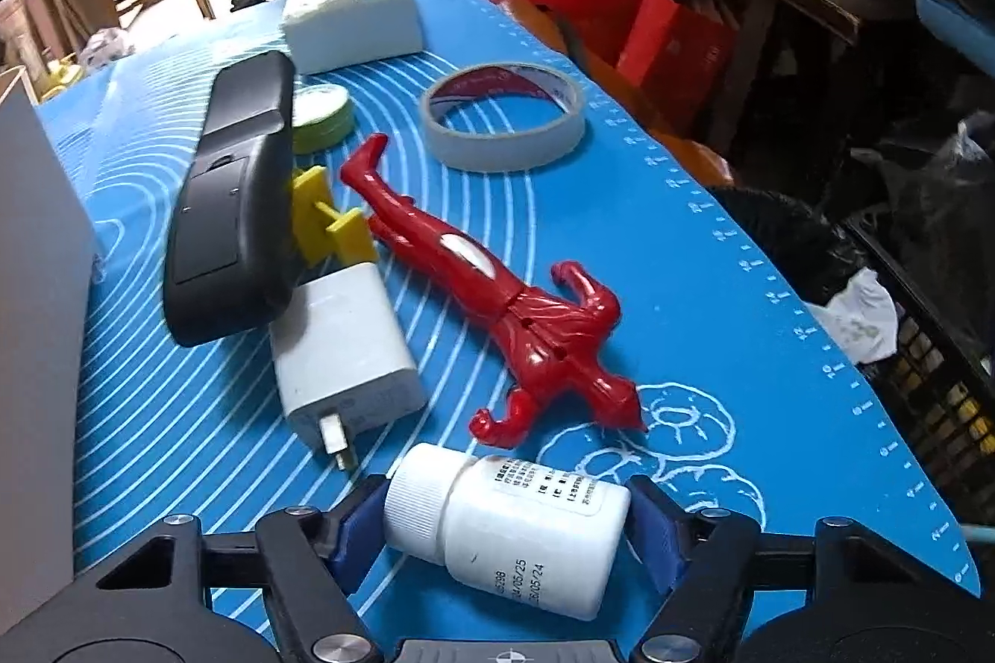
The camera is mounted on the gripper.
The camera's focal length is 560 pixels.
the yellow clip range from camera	19.8 centimeters
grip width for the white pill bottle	3.6 centimeters
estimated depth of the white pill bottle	13.1 centimeters
